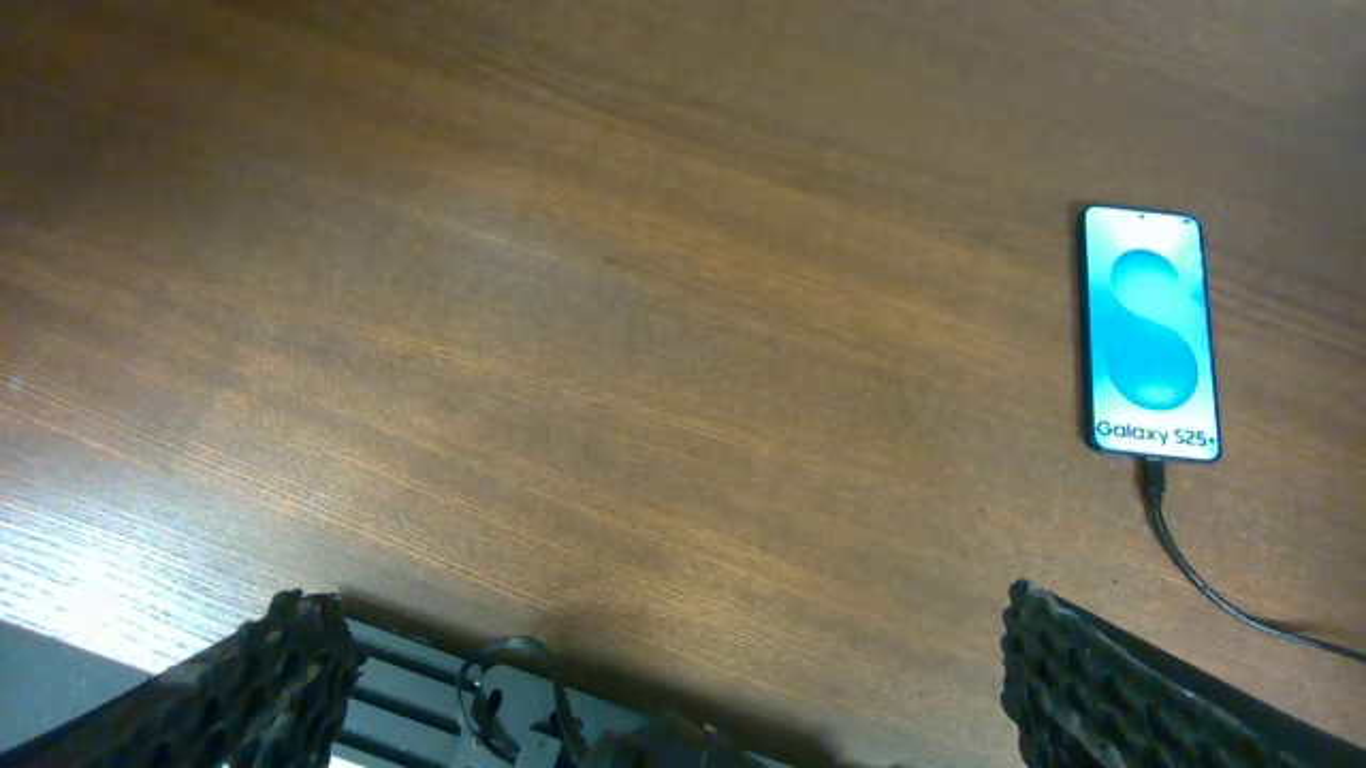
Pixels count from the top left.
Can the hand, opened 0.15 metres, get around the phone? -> Yes
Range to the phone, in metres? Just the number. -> 0.404
